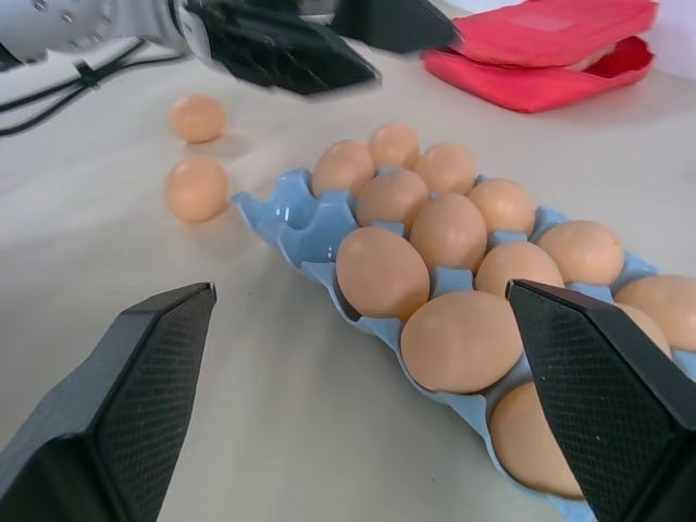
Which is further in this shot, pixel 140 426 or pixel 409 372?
pixel 409 372

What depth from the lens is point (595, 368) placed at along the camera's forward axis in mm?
69

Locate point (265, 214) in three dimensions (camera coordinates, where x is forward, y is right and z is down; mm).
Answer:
(260, -46, -28)

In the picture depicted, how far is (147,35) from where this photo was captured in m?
0.23

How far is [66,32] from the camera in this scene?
8.71 inches

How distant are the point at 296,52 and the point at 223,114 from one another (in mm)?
225

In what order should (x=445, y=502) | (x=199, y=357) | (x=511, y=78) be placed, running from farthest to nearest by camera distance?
(x=511, y=78)
(x=445, y=502)
(x=199, y=357)

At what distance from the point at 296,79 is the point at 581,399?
16.0 centimetres

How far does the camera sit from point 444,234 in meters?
0.20

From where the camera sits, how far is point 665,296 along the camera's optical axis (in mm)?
186

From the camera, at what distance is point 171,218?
288 millimetres

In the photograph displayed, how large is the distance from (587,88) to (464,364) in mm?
419

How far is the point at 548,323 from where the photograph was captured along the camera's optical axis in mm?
85

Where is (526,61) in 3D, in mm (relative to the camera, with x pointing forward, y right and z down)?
(427, 185, -200)

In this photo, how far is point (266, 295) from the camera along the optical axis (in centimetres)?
23.3

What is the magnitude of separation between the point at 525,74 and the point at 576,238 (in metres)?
0.30

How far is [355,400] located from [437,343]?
52mm

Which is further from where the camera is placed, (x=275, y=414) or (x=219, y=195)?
(x=219, y=195)

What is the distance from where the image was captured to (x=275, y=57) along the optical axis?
176 millimetres

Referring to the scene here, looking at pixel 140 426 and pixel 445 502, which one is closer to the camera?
pixel 140 426

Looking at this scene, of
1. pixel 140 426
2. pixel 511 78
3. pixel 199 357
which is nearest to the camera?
pixel 140 426

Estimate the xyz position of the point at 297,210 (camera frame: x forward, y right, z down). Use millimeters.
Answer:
(264, -28, -31)

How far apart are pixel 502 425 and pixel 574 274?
0.292 ft
